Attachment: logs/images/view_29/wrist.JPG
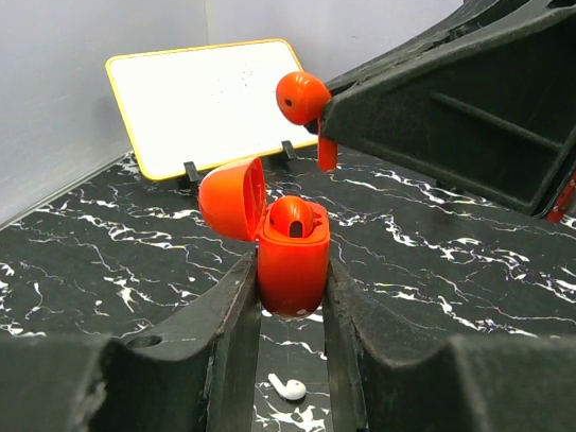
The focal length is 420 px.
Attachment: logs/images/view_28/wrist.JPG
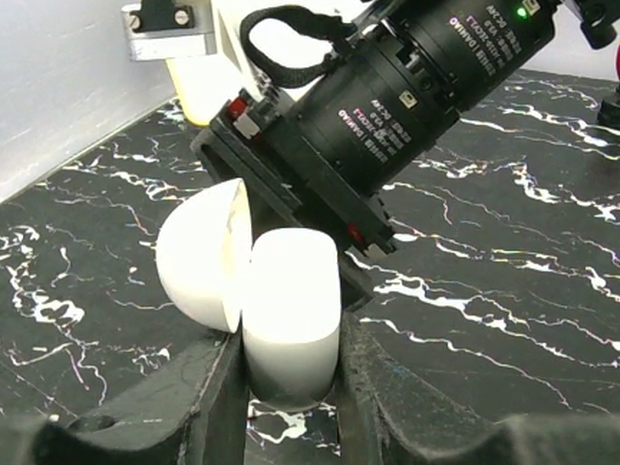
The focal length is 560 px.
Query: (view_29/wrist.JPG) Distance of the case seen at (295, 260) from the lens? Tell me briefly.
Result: About 11.2 cm from the camera.
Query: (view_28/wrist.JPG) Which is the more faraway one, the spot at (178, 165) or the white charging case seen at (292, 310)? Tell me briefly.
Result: the spot at (178, 165)
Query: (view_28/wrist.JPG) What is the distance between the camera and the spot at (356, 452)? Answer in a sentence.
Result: It's roughly 8.8 cm from the lens.
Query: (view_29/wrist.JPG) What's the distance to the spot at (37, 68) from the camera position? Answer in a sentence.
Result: That's 53.9 cm.
